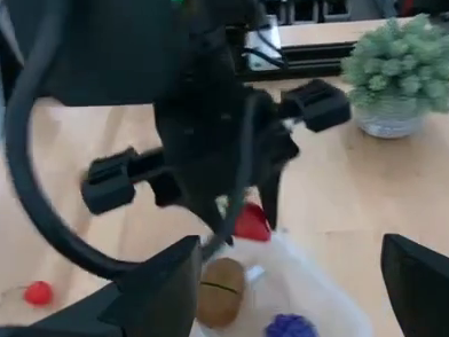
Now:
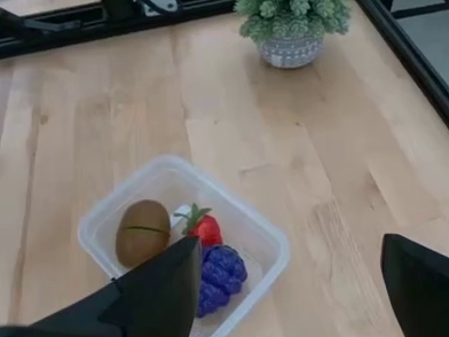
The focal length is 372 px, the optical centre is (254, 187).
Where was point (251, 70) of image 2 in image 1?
[347, 136]
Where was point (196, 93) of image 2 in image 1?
hidden
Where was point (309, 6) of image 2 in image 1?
[420, 85]
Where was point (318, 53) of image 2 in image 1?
[417, 128]
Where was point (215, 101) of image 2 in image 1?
[309, 160]
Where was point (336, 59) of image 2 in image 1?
[432, 135]
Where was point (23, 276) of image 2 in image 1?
hidden
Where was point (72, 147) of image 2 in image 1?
hidden
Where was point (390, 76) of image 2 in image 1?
out of view
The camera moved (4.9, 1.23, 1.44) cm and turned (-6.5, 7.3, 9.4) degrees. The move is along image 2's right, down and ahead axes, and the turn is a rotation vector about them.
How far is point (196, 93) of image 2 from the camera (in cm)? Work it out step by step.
Same point in image 1: hidden, so can't triangulate
Estimated depth: about 49.4 cm
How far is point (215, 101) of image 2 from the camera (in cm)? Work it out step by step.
Same point in image 1: (309, 160)
Lens distortion: small
With the camera's turn undone = (309, 160) rotated by (6.5, -7.3, -9.4) degrees = (253, 113)
Disparity in x = 253 - 215 = 38 px
Pixels from centre = 253 - 254 = -1 px
Depth = (focal length * move right - pixels from centre * move ahead) / disparity = (372 * 4.9 - (-1) * 1.44) / 38 = (1822.8 - (-1.44)) / 38 = 1824.24 / 38 = 48.0 cm
